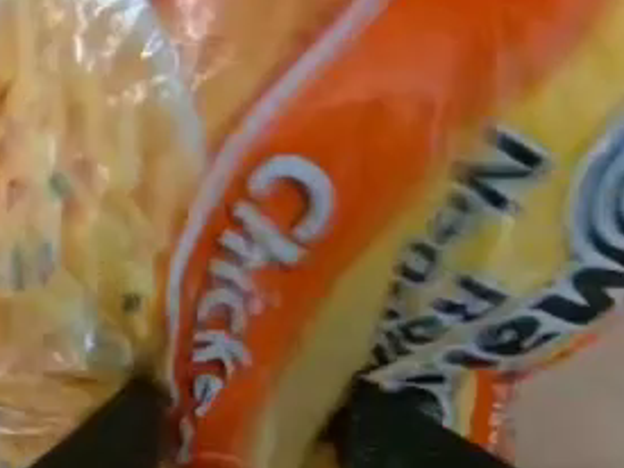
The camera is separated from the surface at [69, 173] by 9.2 cm.
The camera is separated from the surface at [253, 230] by 9.0 cm.
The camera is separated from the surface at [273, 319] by 9.3 cm.
